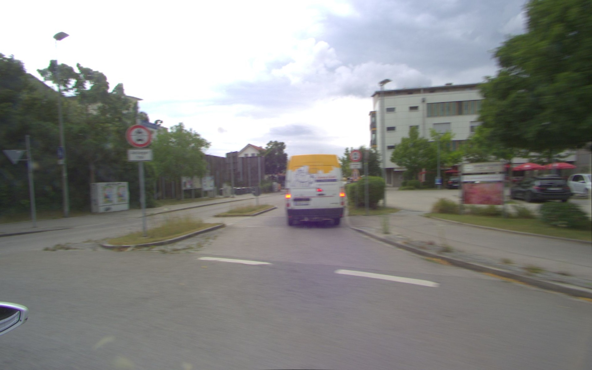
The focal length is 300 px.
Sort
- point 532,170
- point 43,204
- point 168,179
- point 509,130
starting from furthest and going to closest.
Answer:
1. point 532,170
2. point 168,179
3. point 43,204
4. point 509,130

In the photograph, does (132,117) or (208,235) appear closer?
(208,235)

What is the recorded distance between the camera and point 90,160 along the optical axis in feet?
64.7

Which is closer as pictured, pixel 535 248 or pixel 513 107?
pixel 535 248

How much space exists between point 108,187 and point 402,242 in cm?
1614

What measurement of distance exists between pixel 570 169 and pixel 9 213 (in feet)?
175

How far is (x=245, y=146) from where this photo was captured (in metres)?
72.1

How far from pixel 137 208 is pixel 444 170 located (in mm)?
36329

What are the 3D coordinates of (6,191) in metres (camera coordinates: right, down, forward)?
(-13.74, 0.05, 14.34)

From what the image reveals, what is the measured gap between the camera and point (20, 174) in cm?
1494

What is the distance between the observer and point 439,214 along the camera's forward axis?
11616 mm

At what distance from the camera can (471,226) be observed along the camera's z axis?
8590 mm

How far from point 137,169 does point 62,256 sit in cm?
1355

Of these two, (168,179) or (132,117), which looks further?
(168,179)

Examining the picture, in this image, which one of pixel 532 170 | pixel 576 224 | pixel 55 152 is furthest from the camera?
pixel 532 170

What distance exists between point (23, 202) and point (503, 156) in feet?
91.4

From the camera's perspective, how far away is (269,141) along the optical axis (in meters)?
48.2

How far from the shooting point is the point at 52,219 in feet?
44.2

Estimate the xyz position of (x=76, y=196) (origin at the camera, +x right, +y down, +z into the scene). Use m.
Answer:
(-12.40, 0.33, 17.04)

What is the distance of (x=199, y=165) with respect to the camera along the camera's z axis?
25.7 metres

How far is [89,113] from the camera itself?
17093 millimetres

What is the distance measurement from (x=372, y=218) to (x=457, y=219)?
10.1 feet

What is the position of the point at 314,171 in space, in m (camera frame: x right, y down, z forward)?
(0.61, -0.61, 10.12)
